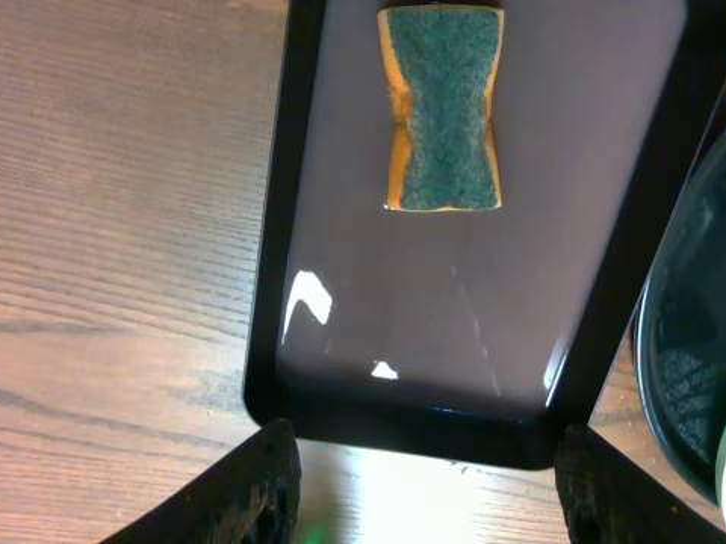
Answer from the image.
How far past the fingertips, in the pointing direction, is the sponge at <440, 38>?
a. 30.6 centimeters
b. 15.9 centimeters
b
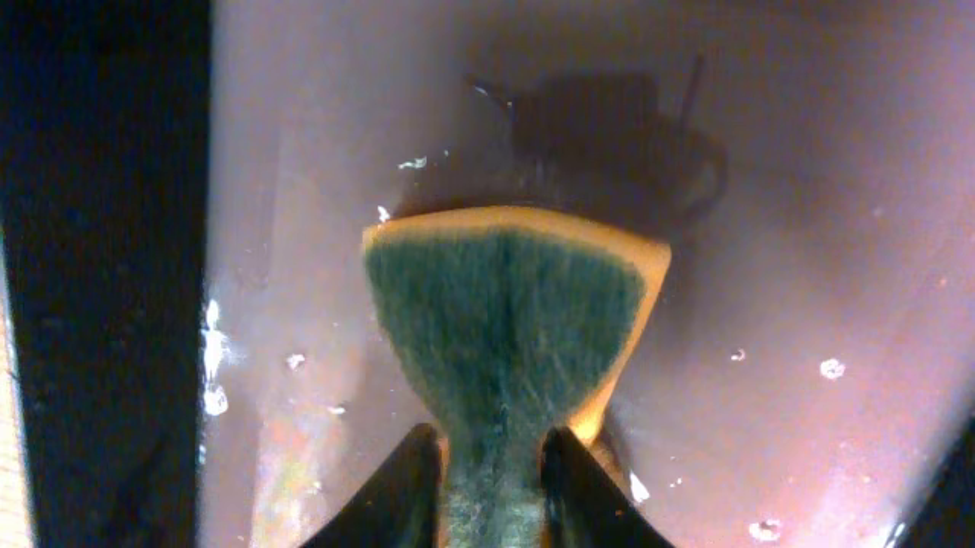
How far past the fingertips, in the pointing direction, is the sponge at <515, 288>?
0.8 centimeters
